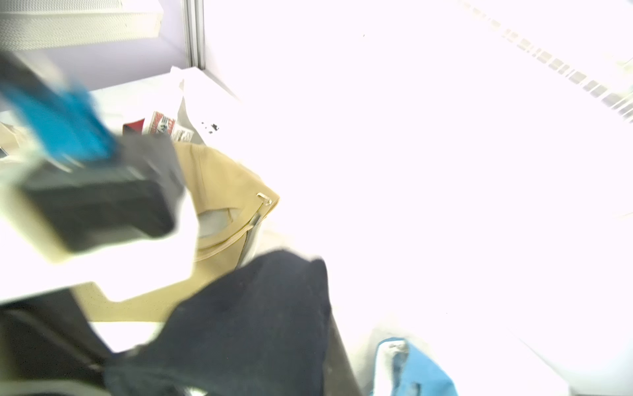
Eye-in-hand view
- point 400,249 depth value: 50.1 centimetres
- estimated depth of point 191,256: 7.7 centimetres
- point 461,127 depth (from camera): 35.5 centimetres
